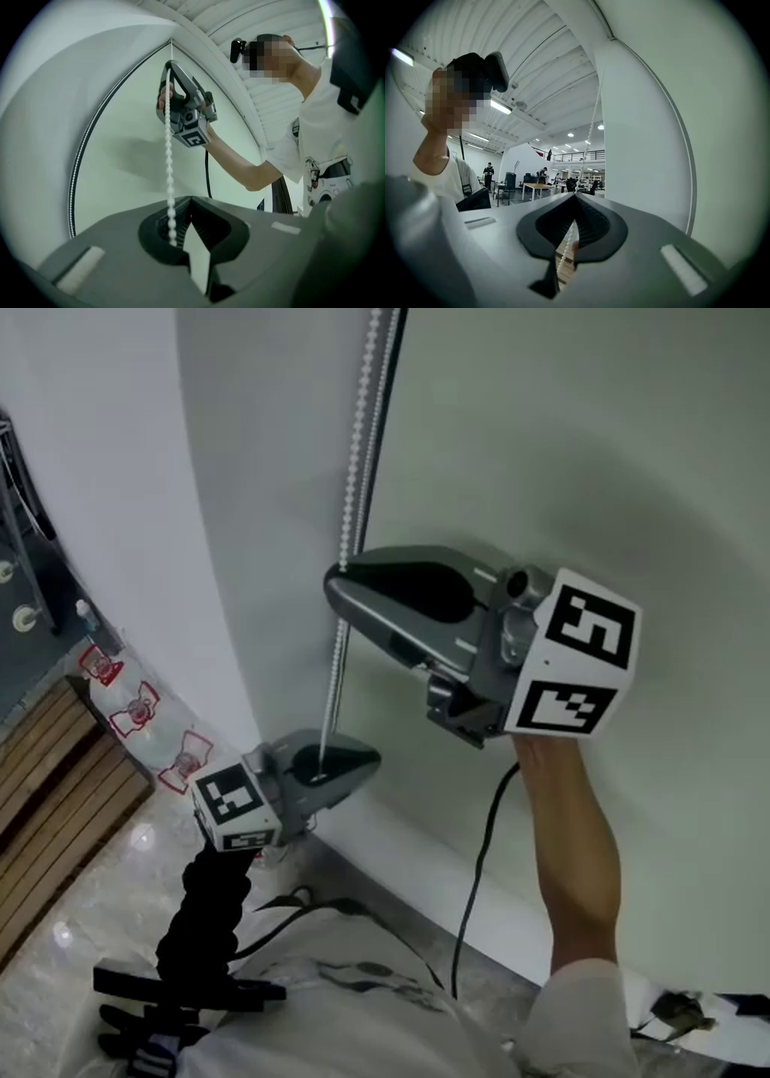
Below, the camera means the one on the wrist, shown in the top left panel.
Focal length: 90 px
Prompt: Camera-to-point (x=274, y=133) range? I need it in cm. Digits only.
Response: 222.7

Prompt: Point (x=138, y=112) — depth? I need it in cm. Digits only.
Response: 26.5

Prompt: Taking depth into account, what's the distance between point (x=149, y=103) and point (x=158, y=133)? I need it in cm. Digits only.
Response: 12.4

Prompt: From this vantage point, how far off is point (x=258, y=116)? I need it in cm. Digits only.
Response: 175.8

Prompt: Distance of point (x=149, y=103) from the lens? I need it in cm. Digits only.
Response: 30.0

